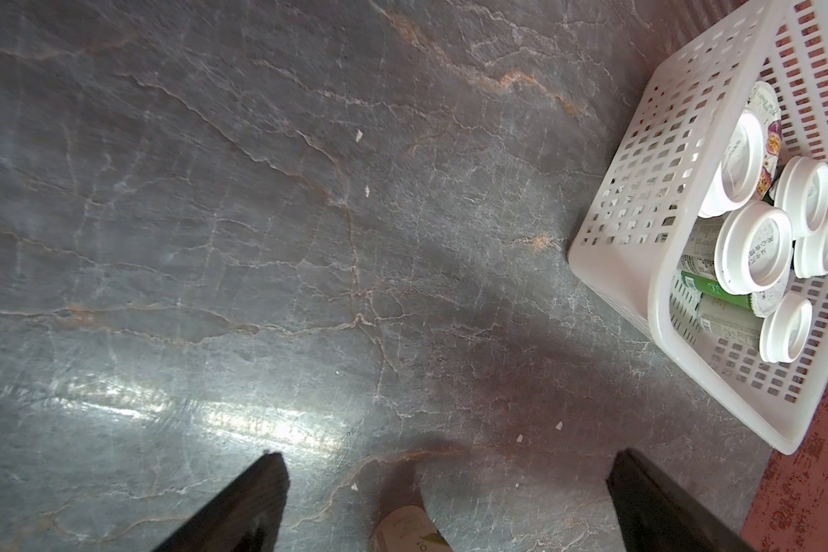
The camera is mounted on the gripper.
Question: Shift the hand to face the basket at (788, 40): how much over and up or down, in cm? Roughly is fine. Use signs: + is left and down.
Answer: (-26, -12)

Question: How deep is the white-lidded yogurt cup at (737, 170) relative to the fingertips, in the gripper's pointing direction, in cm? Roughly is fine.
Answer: 19

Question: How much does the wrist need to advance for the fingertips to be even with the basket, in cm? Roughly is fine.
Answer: 24

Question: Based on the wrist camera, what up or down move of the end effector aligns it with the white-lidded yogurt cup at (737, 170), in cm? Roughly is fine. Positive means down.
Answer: -4

